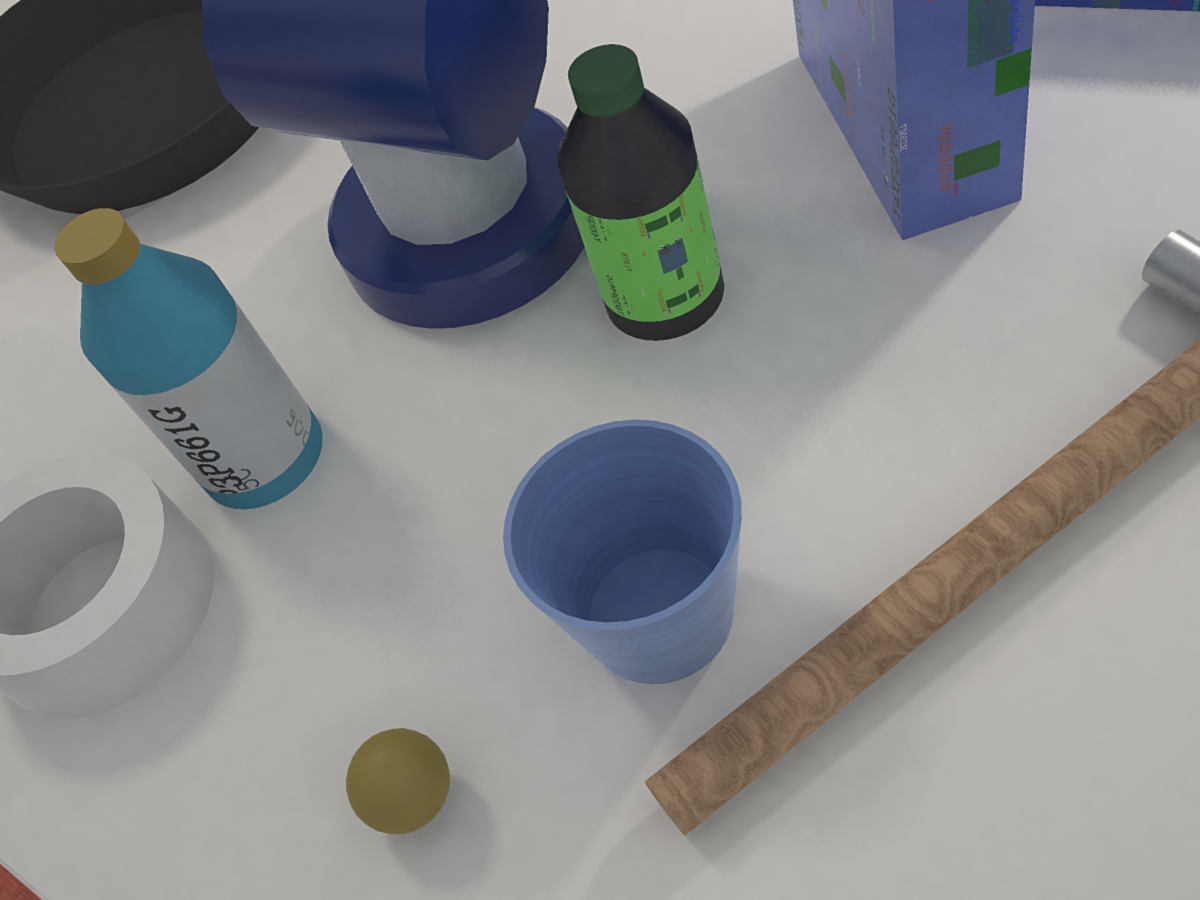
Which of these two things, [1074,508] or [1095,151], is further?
[1095,151]

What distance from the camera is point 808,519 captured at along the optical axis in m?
0.544

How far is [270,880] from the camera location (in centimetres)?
50.6

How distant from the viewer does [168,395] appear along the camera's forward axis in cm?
54.2

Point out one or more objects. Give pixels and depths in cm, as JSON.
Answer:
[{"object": "bottle", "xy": [189, 363], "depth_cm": 53.4}]

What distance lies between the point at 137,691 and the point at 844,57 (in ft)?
1.470

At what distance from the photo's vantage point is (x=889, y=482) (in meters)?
0.546

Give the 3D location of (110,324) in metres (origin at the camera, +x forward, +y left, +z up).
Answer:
(0.520, 0.203, 0.052)

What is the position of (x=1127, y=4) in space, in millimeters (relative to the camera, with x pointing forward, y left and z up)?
(673, -283, 239)

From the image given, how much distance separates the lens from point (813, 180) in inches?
25.86

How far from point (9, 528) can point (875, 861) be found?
1.362 ft

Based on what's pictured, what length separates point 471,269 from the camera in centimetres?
62.6

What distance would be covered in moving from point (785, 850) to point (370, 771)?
0.523 ft

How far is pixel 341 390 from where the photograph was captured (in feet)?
2.125

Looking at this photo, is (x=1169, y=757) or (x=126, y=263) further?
(x=126, y=263)

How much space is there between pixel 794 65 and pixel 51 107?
499mm

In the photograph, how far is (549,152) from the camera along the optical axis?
2.173 feet

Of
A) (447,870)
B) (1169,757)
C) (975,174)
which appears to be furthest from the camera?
(975,174)
